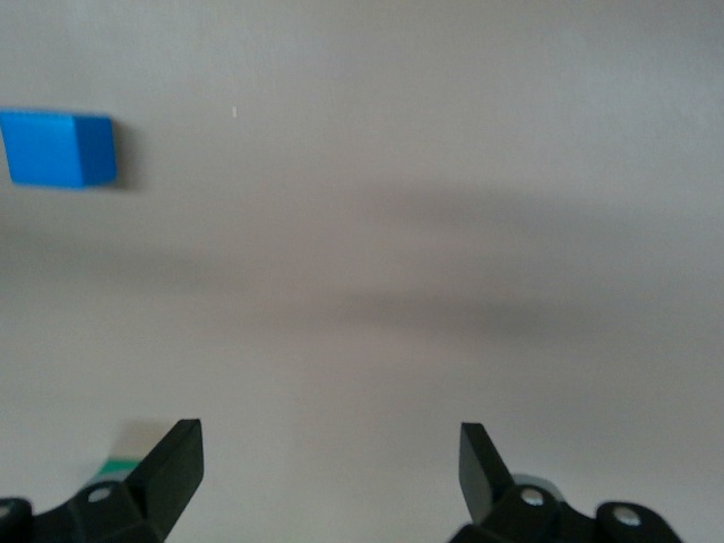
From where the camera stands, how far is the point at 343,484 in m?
0.473

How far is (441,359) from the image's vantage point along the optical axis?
422 mm

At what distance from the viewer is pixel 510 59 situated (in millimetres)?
330

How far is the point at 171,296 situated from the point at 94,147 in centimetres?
13.7

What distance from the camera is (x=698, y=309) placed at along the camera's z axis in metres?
0.412

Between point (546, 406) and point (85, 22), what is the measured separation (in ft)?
1.701

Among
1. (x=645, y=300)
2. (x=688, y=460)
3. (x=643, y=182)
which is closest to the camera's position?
(x=643, y=182)

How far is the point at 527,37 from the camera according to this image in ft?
1.068

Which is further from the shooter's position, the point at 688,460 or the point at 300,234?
the point at 688,460

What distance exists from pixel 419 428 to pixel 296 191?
0.879ft

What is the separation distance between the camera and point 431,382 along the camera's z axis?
43.1cm

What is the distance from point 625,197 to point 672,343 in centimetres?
16.4

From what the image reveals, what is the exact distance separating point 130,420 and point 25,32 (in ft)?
1.123

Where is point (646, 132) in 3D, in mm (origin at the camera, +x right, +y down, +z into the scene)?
(230, -114, 353)

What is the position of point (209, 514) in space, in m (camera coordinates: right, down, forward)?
(-0.172, 0.268, 0.482)

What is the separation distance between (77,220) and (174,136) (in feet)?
0.368

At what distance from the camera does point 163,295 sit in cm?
38.8

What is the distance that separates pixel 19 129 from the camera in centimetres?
29.1

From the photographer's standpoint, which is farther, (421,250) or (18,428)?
(18,428)

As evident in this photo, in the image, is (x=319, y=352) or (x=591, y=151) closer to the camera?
(x=591, y=151)

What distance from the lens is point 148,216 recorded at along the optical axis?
36.3 centimetres

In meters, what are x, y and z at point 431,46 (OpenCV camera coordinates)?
(0.050, -0.169, 0.325)

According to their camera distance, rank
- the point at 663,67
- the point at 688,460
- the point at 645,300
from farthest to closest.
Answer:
the point at 688,460 → the point at 645,300 → the point at 663,67
